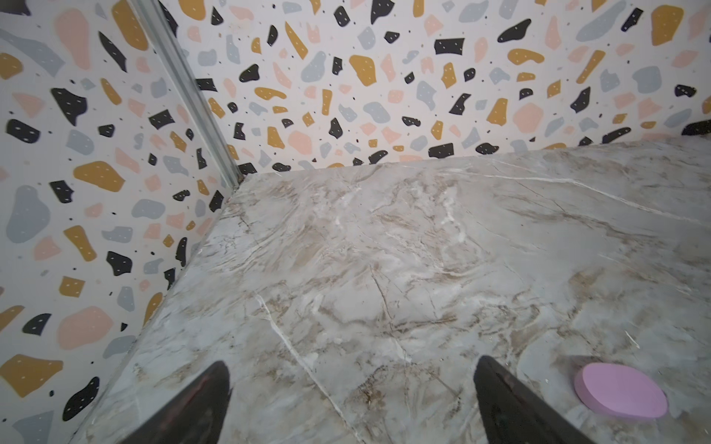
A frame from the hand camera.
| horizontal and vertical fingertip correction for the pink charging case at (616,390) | right: 24.6 cm, down: 13.4 cm |
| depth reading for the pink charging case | 22.8 cm |
